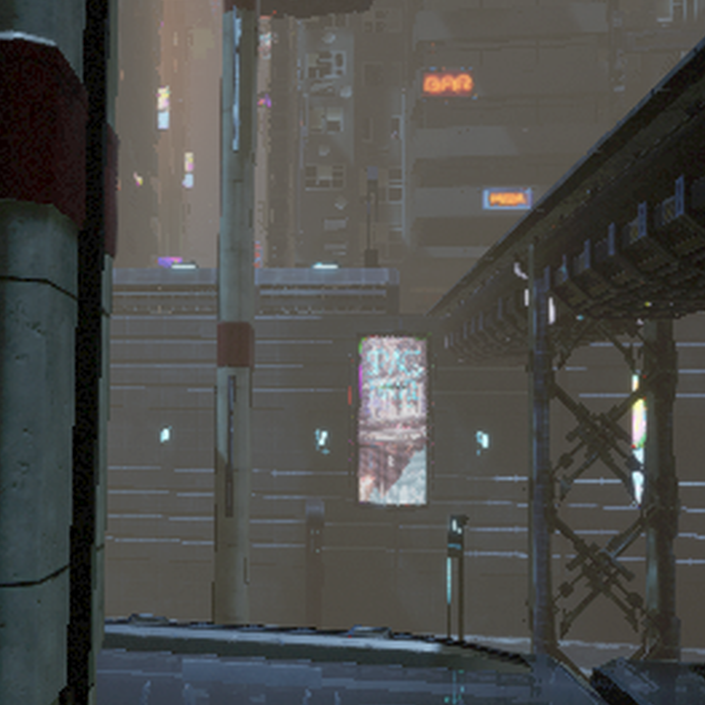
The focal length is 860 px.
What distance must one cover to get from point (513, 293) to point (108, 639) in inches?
595

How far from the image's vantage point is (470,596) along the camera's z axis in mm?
33508

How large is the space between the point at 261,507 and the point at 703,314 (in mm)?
17957

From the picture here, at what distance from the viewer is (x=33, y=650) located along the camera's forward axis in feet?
17.3

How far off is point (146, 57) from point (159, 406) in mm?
33794

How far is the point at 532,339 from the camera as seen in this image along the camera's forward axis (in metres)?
21.4

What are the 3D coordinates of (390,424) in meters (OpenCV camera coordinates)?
(1.16, 2.82, 33.88)

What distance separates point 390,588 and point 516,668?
77.3 feet

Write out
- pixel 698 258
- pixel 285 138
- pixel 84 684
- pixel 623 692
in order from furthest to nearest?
1. pixel 285 138
2. pixel 698 258
3. pixel 623 692
4. pixel 84 684

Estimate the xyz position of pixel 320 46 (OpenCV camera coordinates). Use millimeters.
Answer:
(-2079, -16117, 46309)

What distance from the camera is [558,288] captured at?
64.0ft

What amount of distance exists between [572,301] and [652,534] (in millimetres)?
5972

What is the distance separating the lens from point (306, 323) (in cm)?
3382

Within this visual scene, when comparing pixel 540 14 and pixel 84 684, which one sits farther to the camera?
pixel 540 14

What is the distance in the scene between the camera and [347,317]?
34361mm

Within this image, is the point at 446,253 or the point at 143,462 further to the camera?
the point at 446,253

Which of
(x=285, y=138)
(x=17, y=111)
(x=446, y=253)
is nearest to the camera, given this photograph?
(x=17, y=111)

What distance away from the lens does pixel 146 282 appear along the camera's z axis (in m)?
34.2

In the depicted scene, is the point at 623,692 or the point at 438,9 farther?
the point at 438,9

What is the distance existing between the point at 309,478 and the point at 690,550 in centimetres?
1384

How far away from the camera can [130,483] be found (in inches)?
1294

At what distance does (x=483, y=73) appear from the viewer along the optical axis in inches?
1774

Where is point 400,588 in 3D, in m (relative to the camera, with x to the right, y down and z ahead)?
(1.56, 9.00, 33.38)
